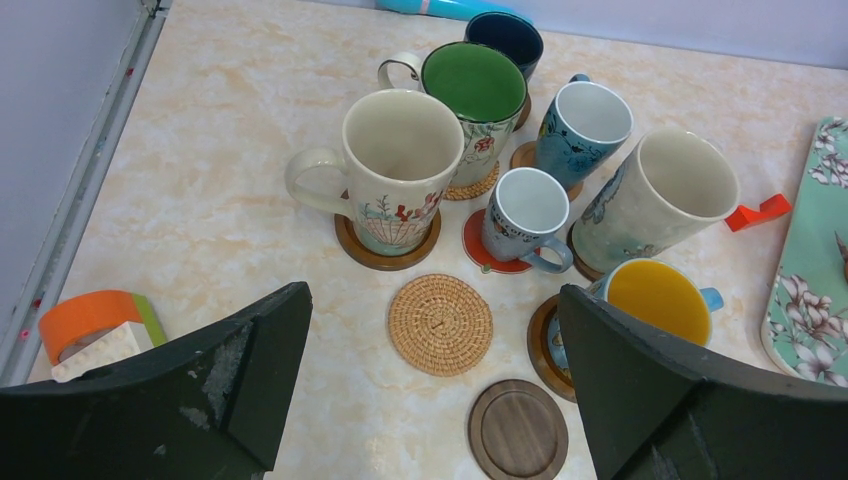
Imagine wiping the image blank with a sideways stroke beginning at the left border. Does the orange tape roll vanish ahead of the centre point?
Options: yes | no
yes
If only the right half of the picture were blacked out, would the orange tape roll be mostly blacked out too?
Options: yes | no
no
